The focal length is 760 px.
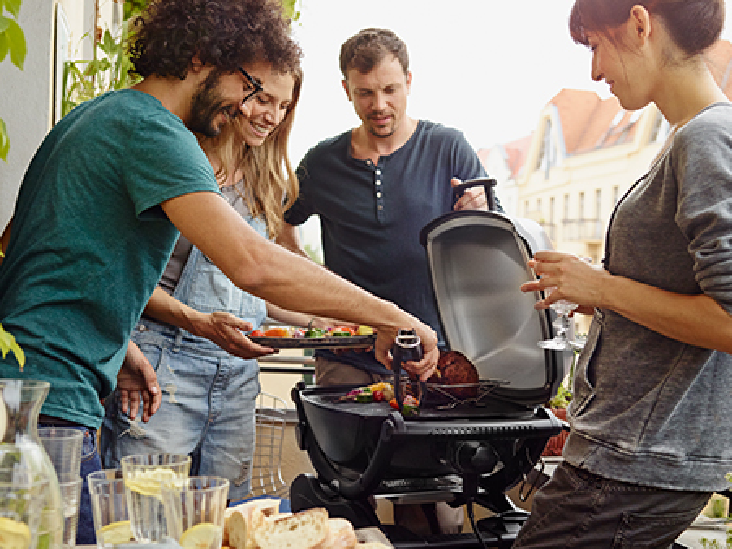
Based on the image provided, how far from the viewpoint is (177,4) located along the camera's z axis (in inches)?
59.9

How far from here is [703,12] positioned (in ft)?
4.08

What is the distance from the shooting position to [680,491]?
125 cm

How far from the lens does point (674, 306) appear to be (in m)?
1.18

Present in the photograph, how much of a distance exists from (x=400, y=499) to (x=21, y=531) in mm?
1488

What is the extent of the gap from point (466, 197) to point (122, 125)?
1360 mm

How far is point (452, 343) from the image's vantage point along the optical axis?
2288 mm

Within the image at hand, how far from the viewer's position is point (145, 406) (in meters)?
1.81

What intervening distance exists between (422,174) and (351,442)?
108cm

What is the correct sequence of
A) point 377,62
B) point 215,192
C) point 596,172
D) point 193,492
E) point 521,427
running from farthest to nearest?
point 596,172 > point 377,62 > point 521,427 > point 215,192 > point 193,492

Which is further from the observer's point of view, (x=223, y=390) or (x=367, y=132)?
(x=367, y=132)

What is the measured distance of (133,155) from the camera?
126 cm

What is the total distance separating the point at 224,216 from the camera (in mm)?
1232

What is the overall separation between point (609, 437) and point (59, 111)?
6.40ft

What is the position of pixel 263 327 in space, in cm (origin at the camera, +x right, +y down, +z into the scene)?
(-34, 18, 255)

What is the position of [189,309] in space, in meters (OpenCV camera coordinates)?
(-0.46, 0.09, 1.98)

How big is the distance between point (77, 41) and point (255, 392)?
61.7 inches

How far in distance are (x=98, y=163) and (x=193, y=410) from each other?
3.21 feet

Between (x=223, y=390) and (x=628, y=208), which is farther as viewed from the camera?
(x=223, y=390)

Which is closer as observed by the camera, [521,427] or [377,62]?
[521,427]

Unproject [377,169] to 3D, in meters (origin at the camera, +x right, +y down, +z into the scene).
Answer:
(0.04, -0.37, 2.70)

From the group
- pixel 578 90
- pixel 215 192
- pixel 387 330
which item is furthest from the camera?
pixel 578 90

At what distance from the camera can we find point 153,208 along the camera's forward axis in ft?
4.09
